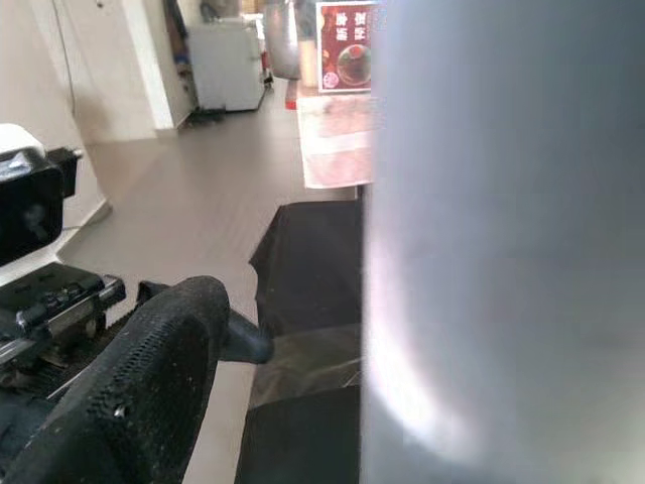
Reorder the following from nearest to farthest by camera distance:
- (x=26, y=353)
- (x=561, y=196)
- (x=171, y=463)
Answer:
(x=561, y=196)
(x=171, y=463)
(x=26, y=353)

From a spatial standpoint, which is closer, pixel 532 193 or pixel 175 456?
pixel 532 193

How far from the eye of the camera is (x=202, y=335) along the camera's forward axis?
7.8 cm

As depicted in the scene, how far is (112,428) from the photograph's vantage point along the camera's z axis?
59 millimetres

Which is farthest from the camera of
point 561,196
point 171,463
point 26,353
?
point 26,353

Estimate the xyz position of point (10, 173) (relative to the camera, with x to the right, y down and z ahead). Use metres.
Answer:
(-0.113, -0.023, 0.144)

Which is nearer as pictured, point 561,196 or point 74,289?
point 561,196

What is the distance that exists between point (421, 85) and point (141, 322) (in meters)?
0.063

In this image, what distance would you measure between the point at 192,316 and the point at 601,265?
0.066 metres

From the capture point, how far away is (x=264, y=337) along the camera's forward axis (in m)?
0.198

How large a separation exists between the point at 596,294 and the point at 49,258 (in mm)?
208

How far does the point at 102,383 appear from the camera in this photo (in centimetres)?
6.1

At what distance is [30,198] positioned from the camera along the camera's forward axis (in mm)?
151

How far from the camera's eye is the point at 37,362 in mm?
155

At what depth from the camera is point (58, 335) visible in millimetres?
160

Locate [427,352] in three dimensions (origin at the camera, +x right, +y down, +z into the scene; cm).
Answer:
(1.6, 1.9, 6.6)

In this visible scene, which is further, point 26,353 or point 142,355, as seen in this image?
point 26,353

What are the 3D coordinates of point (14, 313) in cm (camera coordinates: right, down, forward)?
(-11.5, 2.8, 14.9)

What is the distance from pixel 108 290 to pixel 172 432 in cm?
13.3

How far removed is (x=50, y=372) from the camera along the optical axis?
0.155 meters

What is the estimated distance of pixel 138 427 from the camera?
6.1 centimetres

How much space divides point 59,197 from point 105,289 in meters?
0.044

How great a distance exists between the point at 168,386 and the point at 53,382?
11.6 cm
